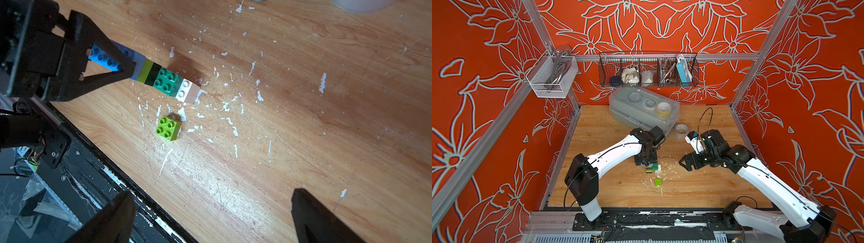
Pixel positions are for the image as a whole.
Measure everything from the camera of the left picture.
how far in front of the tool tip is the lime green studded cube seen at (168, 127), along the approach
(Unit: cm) 17.5 centimetres.
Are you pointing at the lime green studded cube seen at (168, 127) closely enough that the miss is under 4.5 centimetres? Nope.
